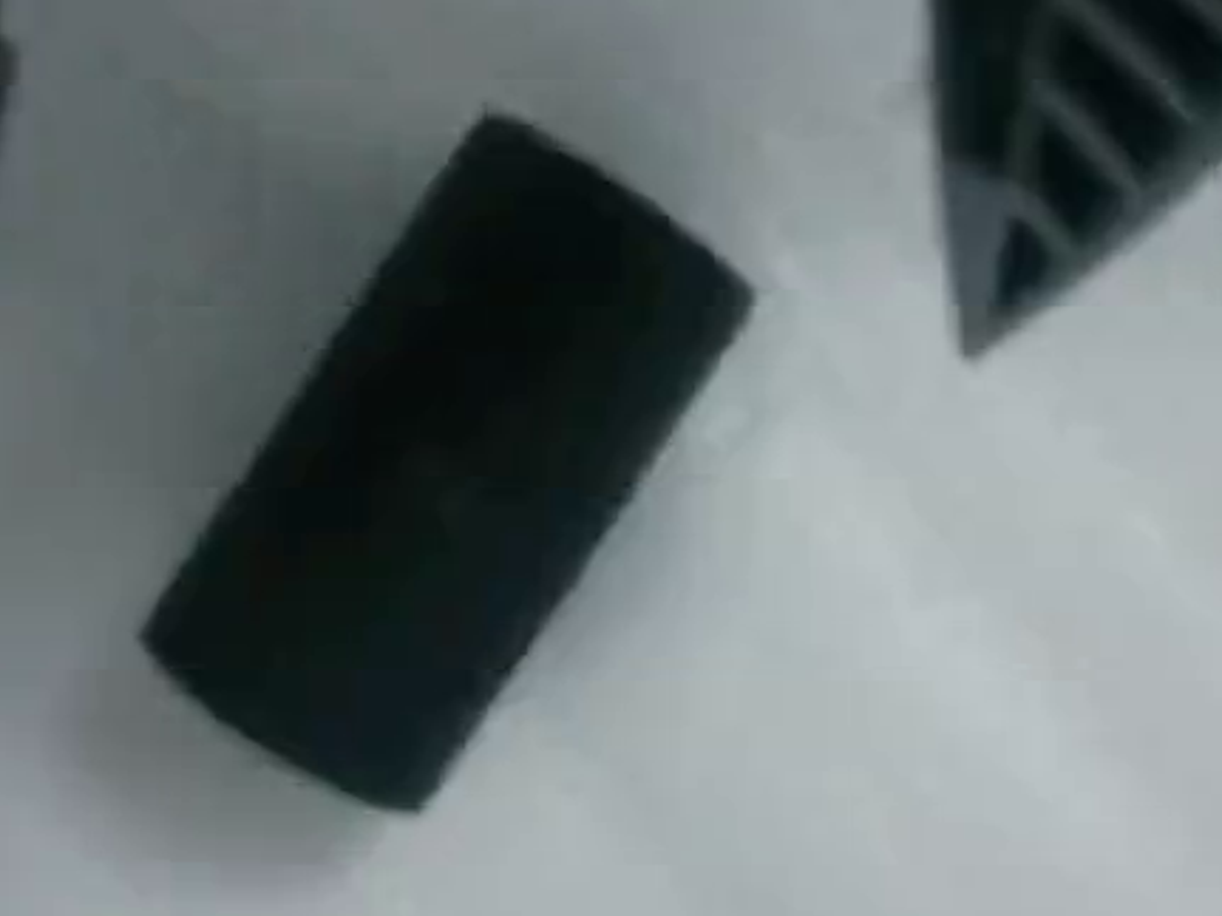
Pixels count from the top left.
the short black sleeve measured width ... 1.4 inches
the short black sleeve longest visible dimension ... 2.7 inches
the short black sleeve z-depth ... 5.1 inches
